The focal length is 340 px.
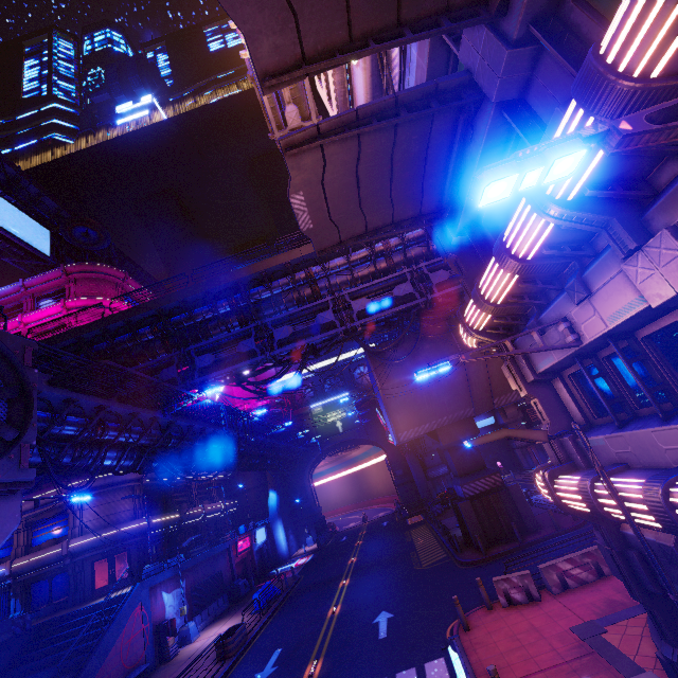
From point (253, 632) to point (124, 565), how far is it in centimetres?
1593

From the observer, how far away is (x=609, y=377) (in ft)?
22.7

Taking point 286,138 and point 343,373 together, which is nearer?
point 286,138

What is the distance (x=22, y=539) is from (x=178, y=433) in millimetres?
21554

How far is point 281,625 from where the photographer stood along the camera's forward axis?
20406 mm

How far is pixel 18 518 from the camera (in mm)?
9047

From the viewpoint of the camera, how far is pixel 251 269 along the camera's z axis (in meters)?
19.9

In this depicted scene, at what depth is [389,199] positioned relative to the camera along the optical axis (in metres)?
9.43

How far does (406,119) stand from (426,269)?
14.2m

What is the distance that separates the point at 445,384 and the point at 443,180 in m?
15.7

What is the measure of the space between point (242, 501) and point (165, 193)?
59216 mm

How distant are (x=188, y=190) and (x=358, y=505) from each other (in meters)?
76.1

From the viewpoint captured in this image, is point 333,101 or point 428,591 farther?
point 428,591

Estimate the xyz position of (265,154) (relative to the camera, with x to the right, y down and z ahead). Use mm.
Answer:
(-14579, -36604, 67125)

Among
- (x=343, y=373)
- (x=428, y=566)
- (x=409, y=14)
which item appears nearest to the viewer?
(x=409, y=14)

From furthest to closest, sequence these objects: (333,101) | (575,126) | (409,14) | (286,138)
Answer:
(333,101) → (286,138) → (409,14) → (575,126)

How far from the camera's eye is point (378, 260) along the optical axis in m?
21.5

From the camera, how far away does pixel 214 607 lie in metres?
26.9

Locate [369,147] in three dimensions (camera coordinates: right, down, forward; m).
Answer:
(0.69, -4.36, 7.73)

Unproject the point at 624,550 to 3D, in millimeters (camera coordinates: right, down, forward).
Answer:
(6211, 4598, 7375)

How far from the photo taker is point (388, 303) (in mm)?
20609

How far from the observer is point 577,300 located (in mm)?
6148

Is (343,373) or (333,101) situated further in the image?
(343,373)
